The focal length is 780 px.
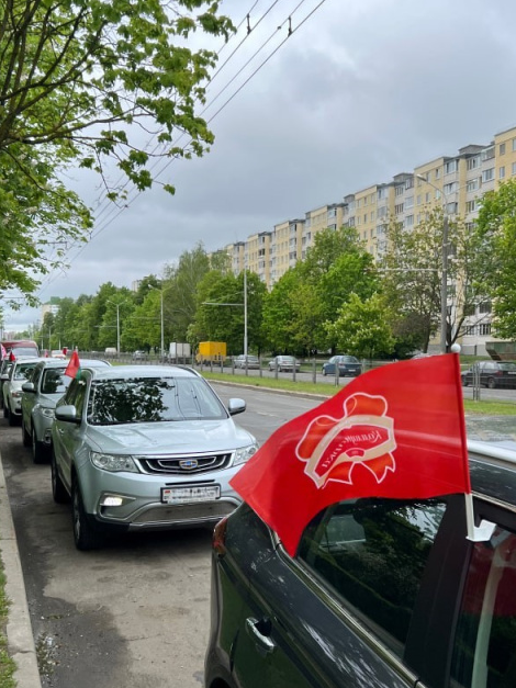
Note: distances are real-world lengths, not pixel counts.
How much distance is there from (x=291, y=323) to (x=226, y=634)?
60.6 meters

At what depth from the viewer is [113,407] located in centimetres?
797

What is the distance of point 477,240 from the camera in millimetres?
45639

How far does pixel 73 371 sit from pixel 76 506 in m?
6.23

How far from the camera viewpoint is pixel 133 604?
18.8ft

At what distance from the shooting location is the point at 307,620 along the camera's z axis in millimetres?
2190

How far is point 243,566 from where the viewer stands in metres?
2.78

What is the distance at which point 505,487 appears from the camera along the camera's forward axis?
174 centimetres

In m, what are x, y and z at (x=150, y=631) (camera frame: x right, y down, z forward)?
(-0.73, 1.96, 5.18)

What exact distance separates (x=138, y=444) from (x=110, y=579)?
1240mm

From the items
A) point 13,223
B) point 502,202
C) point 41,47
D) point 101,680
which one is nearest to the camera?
point 101,680

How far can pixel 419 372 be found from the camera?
186 centimetres

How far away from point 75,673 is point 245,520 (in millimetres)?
2208

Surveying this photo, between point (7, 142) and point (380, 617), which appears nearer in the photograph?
point (380, 617)

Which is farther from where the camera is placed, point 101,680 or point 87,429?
point 87,429

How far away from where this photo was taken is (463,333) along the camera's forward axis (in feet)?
187

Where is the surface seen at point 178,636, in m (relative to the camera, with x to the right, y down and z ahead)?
(-0.53, 1.96, 5.08)

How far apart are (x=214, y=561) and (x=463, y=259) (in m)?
44.4

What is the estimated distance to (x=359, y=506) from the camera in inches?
91.2

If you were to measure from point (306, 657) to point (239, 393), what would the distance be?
35552mm

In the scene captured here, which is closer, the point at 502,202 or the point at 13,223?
the point at 13,223

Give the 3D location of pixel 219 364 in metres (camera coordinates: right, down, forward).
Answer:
(-3.83, 2.14, 77.07)

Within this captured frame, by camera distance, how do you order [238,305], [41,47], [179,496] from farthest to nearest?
[238,305], [41,47], [179,496]
